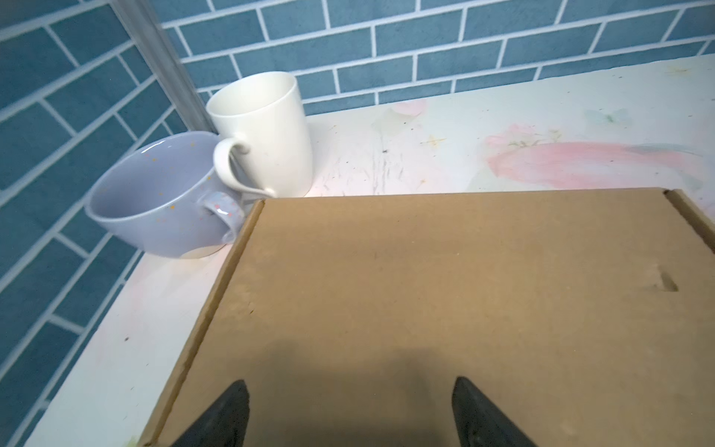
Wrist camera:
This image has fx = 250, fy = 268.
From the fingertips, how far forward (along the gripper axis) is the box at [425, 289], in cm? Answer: about 5.4 cm
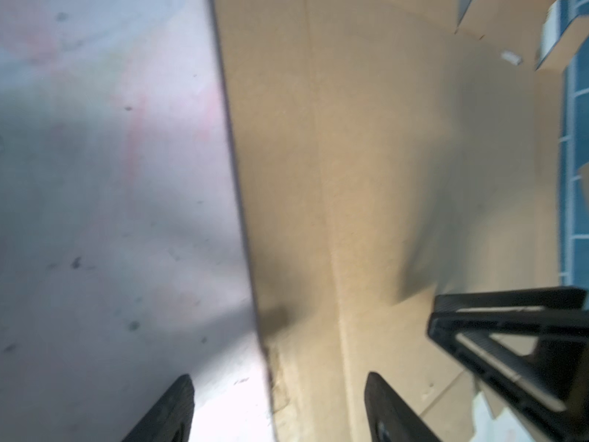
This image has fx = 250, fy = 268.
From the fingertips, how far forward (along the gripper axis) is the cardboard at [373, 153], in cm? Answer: about 9.7 cm
